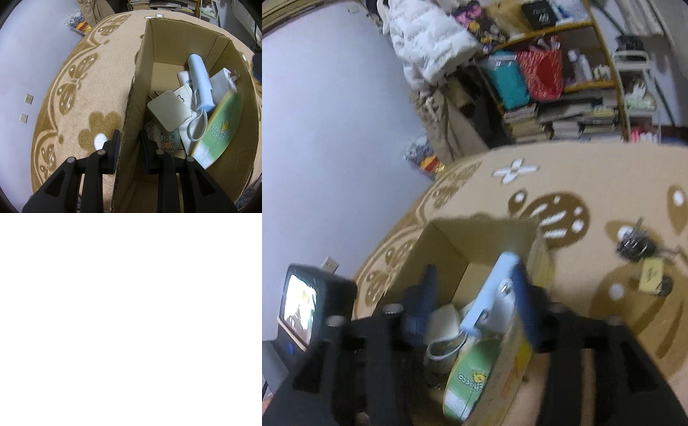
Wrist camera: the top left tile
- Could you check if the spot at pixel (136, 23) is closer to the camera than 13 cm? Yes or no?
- No.
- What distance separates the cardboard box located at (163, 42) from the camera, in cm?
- Roughly 14.1 cm.
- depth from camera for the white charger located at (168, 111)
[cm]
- Roughly 12.5 cm.
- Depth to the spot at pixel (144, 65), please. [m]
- Roughly 0.100 m.
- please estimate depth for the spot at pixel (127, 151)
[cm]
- Roughly 8.0 cm.
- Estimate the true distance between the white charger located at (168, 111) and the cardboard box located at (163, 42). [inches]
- Roughly 4.6 in.
